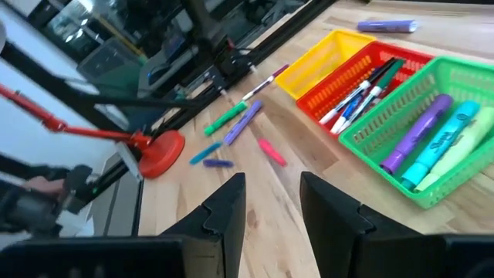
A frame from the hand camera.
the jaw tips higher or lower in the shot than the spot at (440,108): lower
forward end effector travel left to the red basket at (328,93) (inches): 11.8
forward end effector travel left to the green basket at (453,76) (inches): 7.5
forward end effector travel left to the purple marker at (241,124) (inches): 16.3
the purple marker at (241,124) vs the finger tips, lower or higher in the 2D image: higher
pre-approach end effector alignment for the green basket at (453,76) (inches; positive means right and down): [8.5, -0.9]
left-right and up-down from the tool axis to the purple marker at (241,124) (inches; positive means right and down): [-1.3, 4.1]
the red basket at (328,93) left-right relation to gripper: right
